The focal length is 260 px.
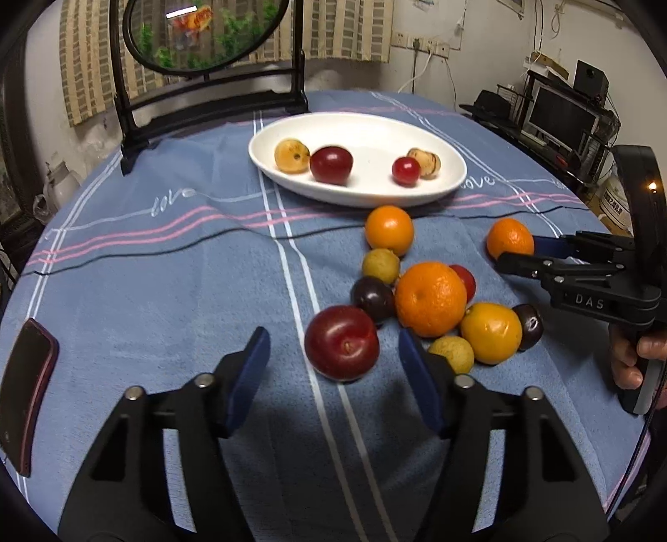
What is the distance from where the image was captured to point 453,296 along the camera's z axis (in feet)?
0.420

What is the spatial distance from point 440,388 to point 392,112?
1.683ft

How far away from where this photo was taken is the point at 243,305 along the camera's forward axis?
0.520 ft

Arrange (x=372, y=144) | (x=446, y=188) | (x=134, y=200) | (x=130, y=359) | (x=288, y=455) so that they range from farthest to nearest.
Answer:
(x=372, y=144)
(x=134, y=200)
(x=446, y=188)
(x=130, y=359)
(x=288, y=455)

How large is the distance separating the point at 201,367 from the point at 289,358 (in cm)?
5.3

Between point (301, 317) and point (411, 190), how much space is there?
17.7 centimetres

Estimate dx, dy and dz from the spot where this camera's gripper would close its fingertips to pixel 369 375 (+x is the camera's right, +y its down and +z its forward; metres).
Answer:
(0.020, 0.026, 0.001)

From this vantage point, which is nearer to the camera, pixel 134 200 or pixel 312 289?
pixel 312 289

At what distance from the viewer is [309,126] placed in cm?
33.3

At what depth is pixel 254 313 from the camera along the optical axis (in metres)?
0.155

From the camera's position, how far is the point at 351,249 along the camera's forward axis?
0.198 meters

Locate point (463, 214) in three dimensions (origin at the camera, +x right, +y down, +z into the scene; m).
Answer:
(0.133, -0.052, 0.235)

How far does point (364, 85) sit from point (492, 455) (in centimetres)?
126.8

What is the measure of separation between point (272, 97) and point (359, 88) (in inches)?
31.02

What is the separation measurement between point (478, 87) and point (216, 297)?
1.614 m

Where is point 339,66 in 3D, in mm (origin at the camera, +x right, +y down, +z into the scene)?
(27, -864, 875)

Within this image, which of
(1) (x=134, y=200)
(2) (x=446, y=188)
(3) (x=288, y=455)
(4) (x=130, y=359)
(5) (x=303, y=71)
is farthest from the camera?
(5) (x=303, y=71)

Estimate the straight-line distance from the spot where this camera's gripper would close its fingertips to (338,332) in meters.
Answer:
0.017

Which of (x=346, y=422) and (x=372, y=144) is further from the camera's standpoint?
(x=372, y=144)

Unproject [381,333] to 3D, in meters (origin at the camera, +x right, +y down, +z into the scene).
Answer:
(0.029, 0.042, 0.150)

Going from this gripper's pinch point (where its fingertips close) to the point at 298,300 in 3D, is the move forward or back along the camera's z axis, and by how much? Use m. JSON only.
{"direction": "forward", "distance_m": 0.032}

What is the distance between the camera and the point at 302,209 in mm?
224

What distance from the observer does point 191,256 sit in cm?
18.4

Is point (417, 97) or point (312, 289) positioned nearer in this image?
point (312, 289)

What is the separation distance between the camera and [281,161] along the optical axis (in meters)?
0.244

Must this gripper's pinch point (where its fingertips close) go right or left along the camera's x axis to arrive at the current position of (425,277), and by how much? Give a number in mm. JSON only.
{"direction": "right", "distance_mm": 51}

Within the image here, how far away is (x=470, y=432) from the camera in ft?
0.165
